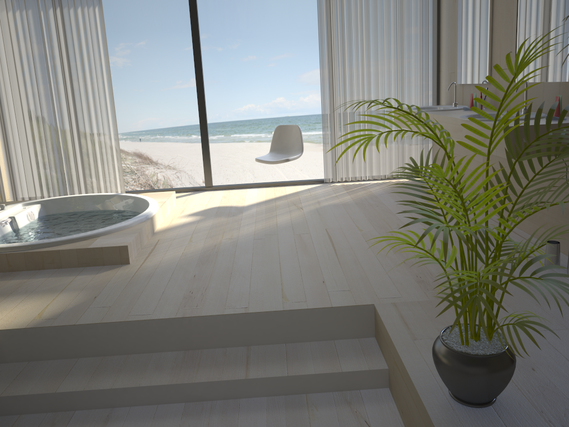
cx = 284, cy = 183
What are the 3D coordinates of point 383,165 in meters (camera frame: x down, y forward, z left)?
(-0.19, 5.17, -1.04)

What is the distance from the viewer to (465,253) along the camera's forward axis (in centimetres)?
297

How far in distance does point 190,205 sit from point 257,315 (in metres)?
2.42

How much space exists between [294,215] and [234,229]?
0.57m

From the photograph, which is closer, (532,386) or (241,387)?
(532,386)

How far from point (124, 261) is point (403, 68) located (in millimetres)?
3337

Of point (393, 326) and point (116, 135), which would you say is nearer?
point (393, 326)

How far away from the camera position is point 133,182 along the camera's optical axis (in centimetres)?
1480

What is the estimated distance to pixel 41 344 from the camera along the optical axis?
7.69ft

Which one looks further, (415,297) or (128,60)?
(128,60)

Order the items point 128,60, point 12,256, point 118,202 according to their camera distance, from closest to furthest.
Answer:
point 12,256, point 118,202, point 128,60

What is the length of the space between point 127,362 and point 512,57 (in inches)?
128

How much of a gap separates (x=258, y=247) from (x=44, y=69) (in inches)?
123

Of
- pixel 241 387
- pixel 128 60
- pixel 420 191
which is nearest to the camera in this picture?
pixel 420 191

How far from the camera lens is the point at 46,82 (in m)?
4.91

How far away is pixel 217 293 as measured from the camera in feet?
8.53

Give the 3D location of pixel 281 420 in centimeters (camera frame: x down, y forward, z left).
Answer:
(95, 198, 1)

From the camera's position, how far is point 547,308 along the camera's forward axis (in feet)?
7.31

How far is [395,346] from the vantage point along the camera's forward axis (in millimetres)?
1982

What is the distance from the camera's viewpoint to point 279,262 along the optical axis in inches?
118

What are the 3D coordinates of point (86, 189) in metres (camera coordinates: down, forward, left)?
(0.06, 5.10, 2.05)

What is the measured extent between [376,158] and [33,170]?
3.55 metres

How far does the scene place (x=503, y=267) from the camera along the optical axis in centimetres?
135
